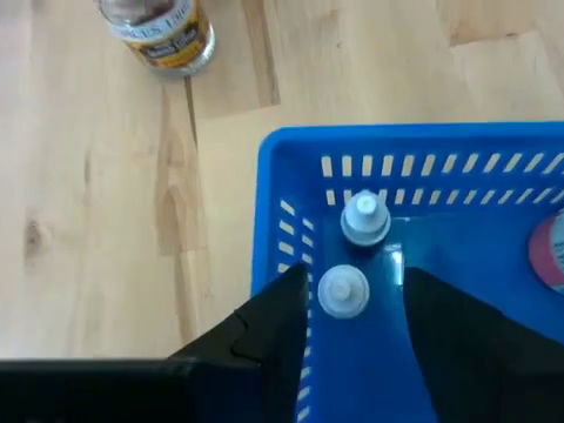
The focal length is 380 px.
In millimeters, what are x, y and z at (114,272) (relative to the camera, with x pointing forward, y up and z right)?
(180, -28, -75)

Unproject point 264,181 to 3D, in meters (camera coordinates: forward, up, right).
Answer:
(0.111, 0.009, -0.005)

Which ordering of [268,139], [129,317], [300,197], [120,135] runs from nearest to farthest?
[268,139]
[300,197]
[129,317]
[120,135]

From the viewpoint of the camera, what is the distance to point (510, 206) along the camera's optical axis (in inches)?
5.85

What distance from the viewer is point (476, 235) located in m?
0.154

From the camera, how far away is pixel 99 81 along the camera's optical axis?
210 mm

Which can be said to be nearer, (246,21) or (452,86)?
(452,86)

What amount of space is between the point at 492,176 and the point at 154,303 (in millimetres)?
148

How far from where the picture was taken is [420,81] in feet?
0.587

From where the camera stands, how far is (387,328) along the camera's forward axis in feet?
0.498

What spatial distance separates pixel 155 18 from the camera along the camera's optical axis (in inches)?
6.59

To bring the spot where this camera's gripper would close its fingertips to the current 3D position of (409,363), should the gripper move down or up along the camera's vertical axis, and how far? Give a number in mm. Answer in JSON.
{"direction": "down", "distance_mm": 41}

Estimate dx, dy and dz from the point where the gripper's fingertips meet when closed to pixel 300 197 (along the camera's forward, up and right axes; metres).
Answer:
(0.034, 0.025, -0.015)

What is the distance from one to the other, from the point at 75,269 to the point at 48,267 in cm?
1.4

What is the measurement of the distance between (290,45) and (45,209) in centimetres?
14.6

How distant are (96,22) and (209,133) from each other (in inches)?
3.90

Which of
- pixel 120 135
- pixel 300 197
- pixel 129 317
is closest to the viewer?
pixel 300 197

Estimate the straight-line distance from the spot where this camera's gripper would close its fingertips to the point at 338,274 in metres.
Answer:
0.013

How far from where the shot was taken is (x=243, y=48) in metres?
0.201

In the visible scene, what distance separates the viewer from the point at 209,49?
0.657ft

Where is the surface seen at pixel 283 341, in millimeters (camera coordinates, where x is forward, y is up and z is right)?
(74, -25, 0)

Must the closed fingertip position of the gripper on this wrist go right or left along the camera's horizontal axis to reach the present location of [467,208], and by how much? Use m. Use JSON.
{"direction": "right", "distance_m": 0.056}

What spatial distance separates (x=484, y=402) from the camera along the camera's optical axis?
0.198ft

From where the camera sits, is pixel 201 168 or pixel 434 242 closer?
pixel 434 242

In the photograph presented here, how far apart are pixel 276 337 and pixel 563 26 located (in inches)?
8.21

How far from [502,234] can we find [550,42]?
102 mm

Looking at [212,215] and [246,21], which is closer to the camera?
[212,215]
